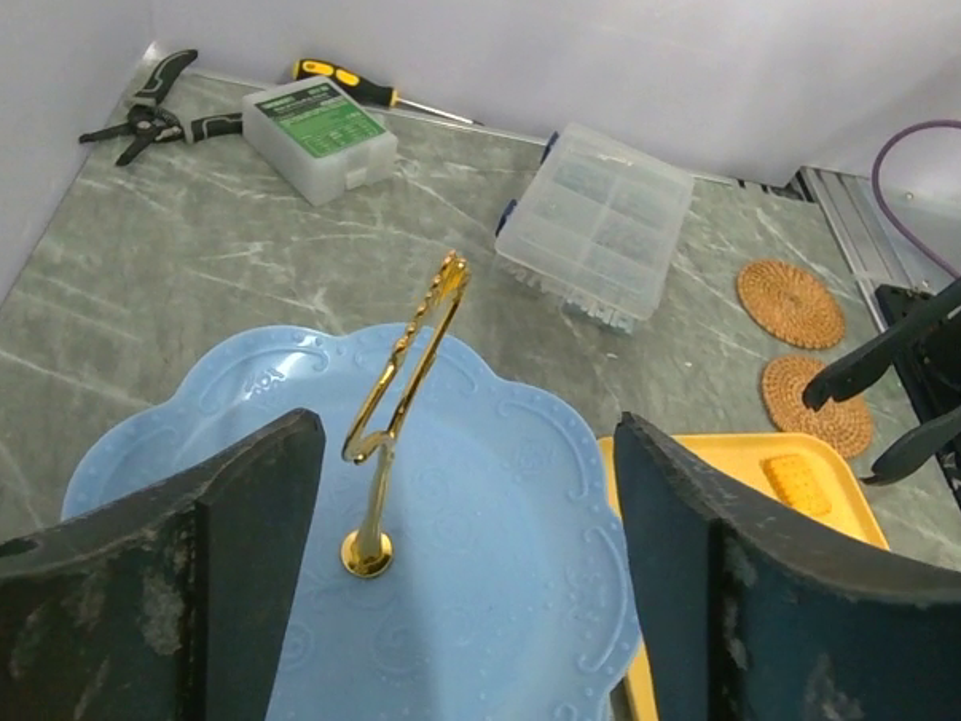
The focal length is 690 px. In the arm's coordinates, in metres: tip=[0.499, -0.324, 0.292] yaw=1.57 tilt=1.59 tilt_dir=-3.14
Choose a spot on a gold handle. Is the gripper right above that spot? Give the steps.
Gold handle: pixel (365, 552)
Spot straight below the gripper: (424, 549)
Error right in the image ≈ -0.017 m
Error up in the image ≈ -0.003 m
Image right, in the arm's axes = (cos(yaw), sin(yaw)) = (cos(1.57), sin(1.57)) = (0.001, 1.000)
Image up, in the arm's axes = (-sin(yaw), cos(yaw)) = (-1.000, 0.001)
Move = error right × image right + error up × image up = -0.017 × (0.001, 1.000) + (-0.003) × (-1.000, 0.001) = (0.003, -0.017) m
Goal = tip + move = (0.499, -0.324) + (0.003, -0.017) = (0.502, -0.341) m
Length of the move = √(0.003² + (-0.017)²) = 0.017 m
Lined up (within 0.02 m)? 0.017 < 0.02, so yes
